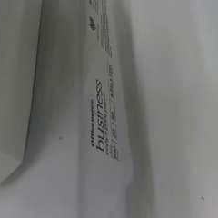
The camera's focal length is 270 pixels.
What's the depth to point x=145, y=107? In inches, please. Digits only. 6.8
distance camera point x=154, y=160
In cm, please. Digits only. 15.8
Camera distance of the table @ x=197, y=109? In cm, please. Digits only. 16.1
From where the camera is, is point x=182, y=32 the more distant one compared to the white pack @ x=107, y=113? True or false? True
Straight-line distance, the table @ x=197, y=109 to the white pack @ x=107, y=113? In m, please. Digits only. 0.053
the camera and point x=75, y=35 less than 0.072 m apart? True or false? False
